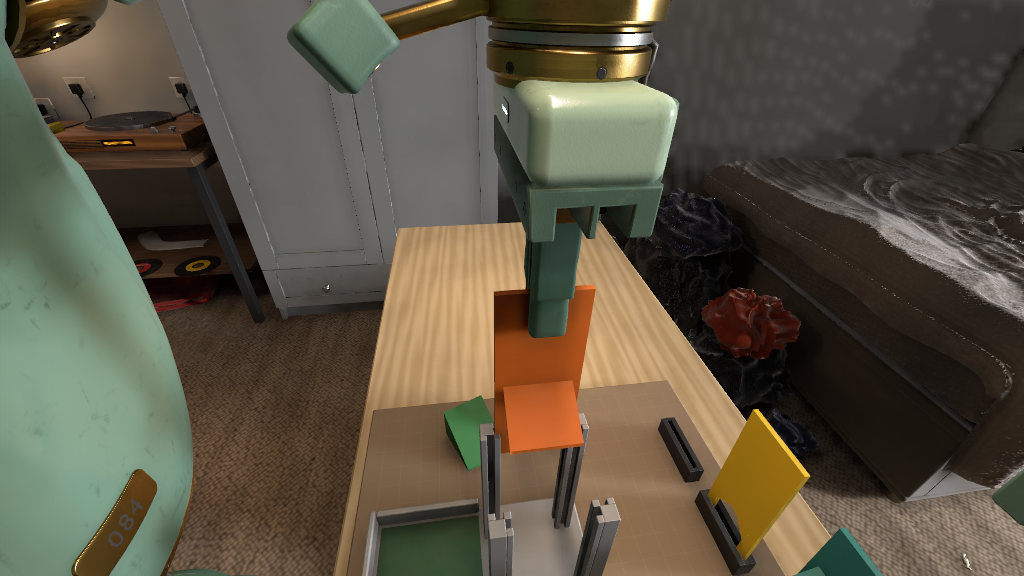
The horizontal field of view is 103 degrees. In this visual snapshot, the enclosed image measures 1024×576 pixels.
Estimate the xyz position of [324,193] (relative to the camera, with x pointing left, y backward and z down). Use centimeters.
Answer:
(72.5, -158.5, -36.6)

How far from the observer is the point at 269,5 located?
4.076 feet

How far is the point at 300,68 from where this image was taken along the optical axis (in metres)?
1.344

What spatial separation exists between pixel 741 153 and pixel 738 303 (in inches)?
57.60

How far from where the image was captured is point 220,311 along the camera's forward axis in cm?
193.9

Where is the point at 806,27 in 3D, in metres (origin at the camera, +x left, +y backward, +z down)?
(-1.467, -2.042, -1.298)

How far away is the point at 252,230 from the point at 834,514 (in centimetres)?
220.6

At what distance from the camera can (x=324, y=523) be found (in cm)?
116.1

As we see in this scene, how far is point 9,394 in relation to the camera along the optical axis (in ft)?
0.646

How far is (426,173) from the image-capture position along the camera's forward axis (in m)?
1.598

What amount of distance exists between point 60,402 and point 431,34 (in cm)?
143.4

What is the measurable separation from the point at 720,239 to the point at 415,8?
5.381ft

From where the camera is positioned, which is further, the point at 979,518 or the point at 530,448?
the point at 979,518

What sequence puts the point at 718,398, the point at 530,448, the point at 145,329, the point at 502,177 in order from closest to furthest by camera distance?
1. the point at 530,448
2. the point at 145,329
3. the point at 718,398
4. the point at 502,177

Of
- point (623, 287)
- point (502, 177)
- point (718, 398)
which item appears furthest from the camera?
point (502, 177)

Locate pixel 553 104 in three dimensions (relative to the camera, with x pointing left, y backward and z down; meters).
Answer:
(-0.012, -0.120, -0.054)

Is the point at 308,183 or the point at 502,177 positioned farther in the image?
the point at 502,177

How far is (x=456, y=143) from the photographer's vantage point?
1.550 metres

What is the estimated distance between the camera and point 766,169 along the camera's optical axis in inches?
70.33

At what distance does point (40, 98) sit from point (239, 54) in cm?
124.8

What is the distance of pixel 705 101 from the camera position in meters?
2.179

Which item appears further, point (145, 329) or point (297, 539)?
point (297, 539)

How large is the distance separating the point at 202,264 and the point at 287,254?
17.85 inches
